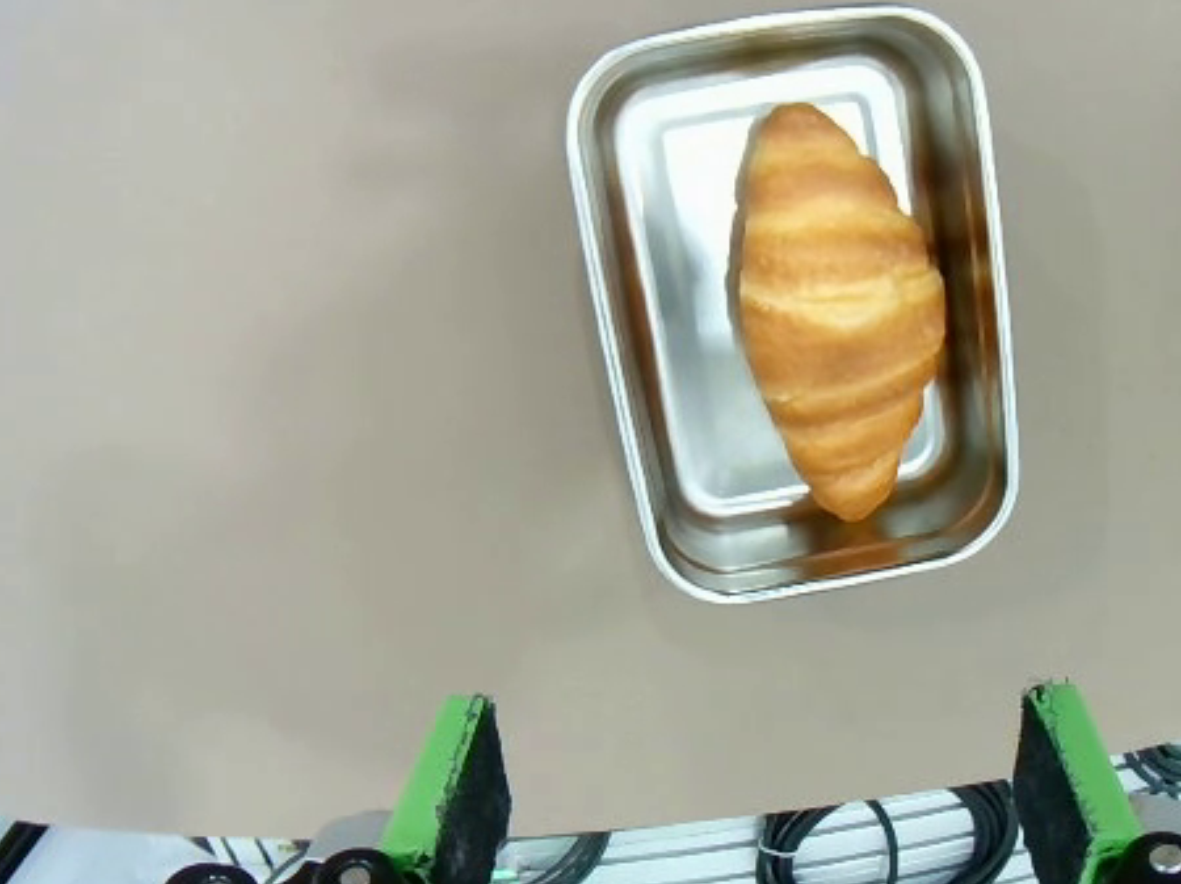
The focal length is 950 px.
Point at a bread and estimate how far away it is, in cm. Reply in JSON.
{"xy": [838, 287], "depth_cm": 29.3}
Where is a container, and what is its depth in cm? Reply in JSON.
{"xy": [662, 116], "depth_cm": 31.6}
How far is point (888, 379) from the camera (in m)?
0.307
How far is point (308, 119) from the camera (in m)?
0.306
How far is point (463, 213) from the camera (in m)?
0.322
